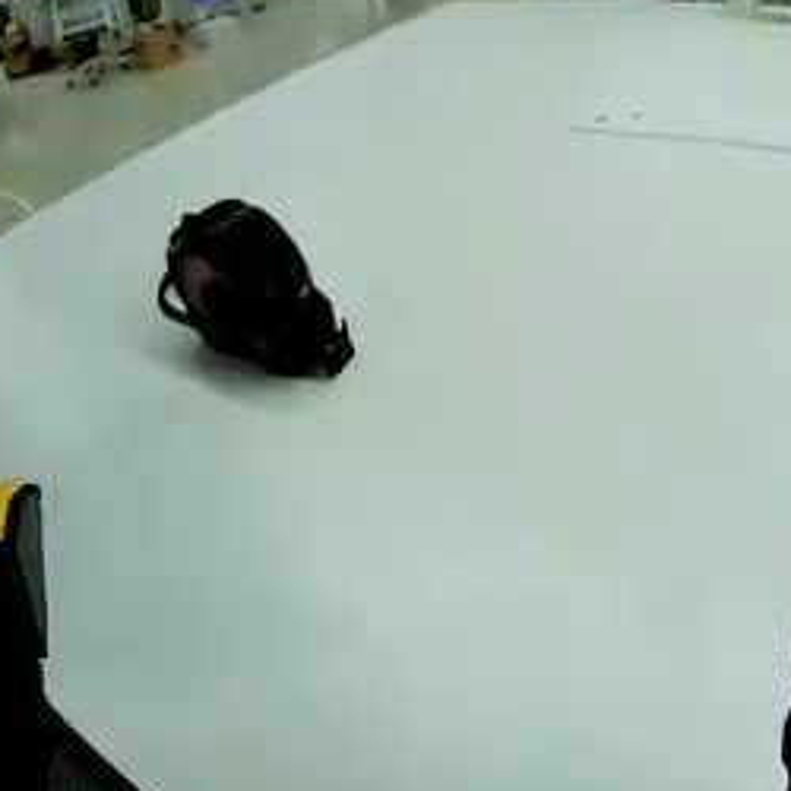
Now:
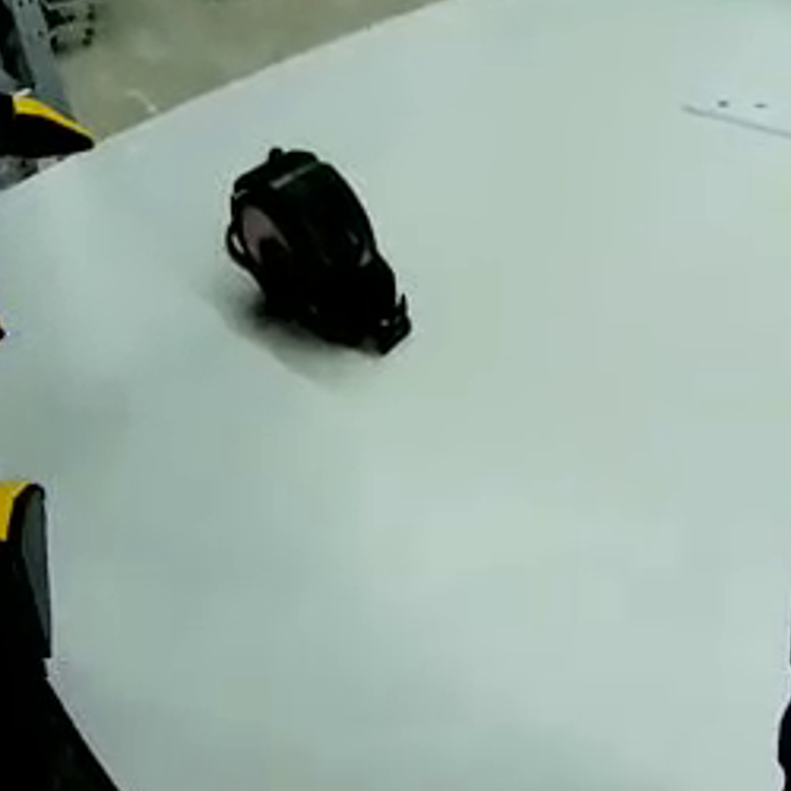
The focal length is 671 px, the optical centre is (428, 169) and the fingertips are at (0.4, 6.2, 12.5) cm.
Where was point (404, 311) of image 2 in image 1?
[346, 335]
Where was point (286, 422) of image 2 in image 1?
[245, 458]
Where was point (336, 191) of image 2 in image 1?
[269, 230]
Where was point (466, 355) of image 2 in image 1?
[411, 379]
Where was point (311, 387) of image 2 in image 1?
[267, 421]
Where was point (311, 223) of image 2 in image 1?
[250, 261]
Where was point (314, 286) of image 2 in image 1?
[259, 320]
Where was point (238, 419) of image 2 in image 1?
[197, 460]
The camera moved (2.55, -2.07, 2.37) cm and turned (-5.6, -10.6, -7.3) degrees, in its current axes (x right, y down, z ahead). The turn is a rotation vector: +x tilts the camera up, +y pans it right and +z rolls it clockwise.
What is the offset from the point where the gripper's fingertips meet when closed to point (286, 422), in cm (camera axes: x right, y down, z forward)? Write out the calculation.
Match in image 1: (245, 458)
Lens distortion: too large to triangulate
Depth ≈ 28.9 cm
Right of the camera ≈ -6.6 cm
Down from the camera ≈ 11.7 cm
From the fingertips = (right, down, depth) - fingertips = (-6.6, 11.7, 28.9) - (0.4, 6.2, 12.5) = (-7.0, 5.5, 16.4) cm
Between the fingers? no
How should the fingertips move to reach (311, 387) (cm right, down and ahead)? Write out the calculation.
Match in image 1: (267, 421)
Lens distortion: too large to triangulate
Depth ≈ 30.7 cm
Right of the camera ≈ -5.6 cm
Down from the camera ≈ 10.5 cm
From the fingertips = (right, down, depth) - fingertips = (-5.6, 10.5, 30.7) - (0.4, 6.2, 12.5) = (-6.0, 4.3, 18.2) cm
Between the fingers? no
